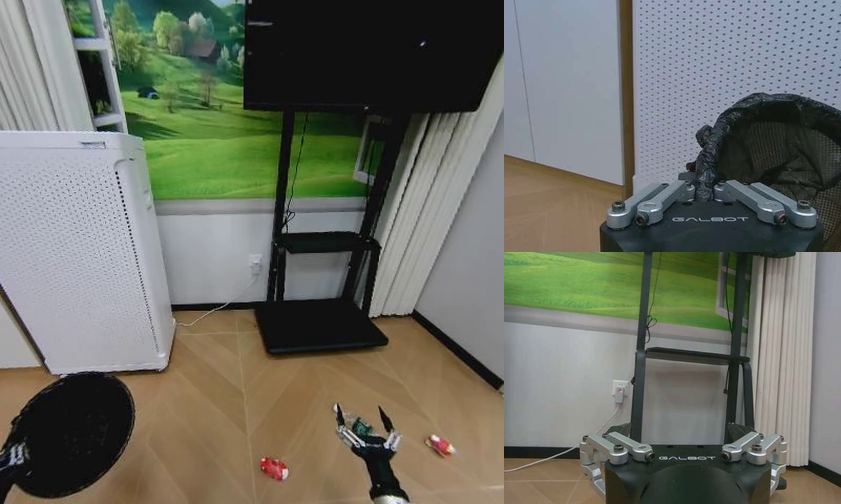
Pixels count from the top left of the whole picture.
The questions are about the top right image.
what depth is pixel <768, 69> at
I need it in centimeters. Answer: I'd estimate 61.4 centimeters.
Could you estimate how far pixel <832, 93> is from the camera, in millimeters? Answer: That's 573 millimeters.
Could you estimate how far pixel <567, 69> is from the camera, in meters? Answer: Roughly 0.898 meters from the viewpoint.
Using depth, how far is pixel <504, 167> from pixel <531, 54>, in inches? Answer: ~21.7 inches
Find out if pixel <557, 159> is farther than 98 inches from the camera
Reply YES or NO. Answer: NO
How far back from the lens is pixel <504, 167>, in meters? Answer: Roughly 1.215 meters from the viewpoint.
